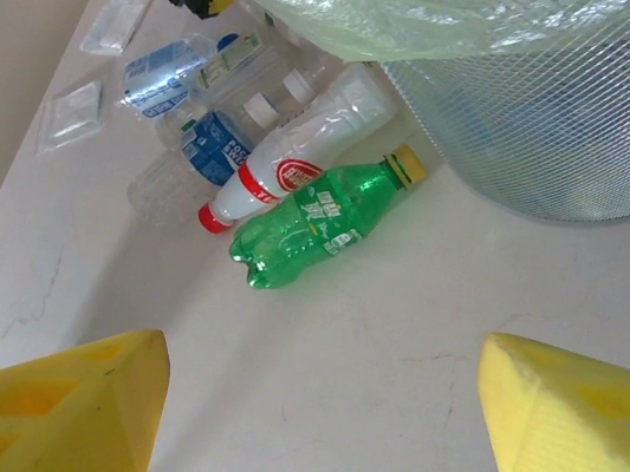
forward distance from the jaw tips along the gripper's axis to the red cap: 11.8 inches
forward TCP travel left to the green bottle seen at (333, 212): 8.8 inches
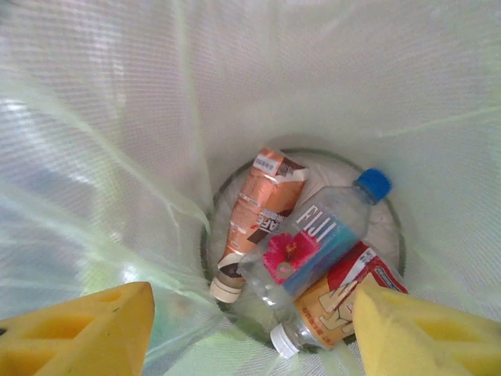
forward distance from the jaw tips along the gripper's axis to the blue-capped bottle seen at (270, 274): 6.0 inches
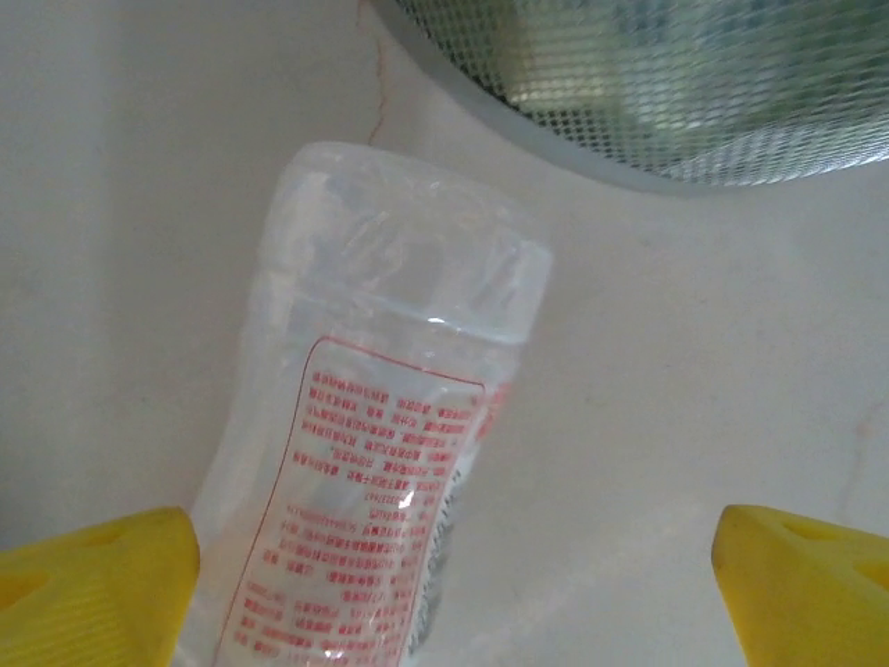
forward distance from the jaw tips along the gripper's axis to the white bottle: 0.5 inches
